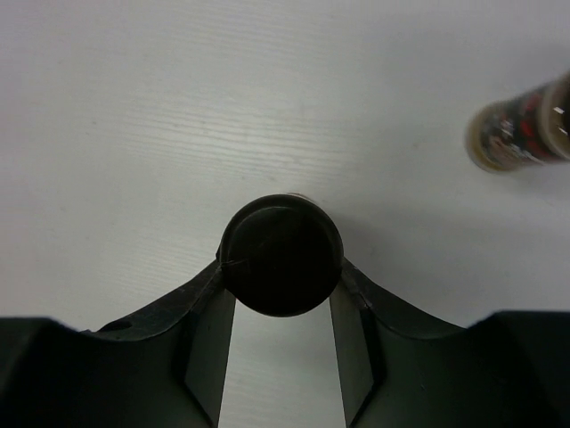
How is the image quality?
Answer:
Dim and somewhat blurry
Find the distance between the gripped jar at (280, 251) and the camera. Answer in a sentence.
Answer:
I'd say 113 millimeters.
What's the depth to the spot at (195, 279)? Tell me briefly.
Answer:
112 millimeters.
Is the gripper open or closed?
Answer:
Partly closed, around an object
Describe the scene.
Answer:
Two black gripper fingers meet at the sides of a round, dark-topped object, seen from above. A jar-like container with a patterned label stands at the right edge, partly out of view. Both are over a pale surface with faint wood-like grain.
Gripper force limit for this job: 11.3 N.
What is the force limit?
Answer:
11.3 N
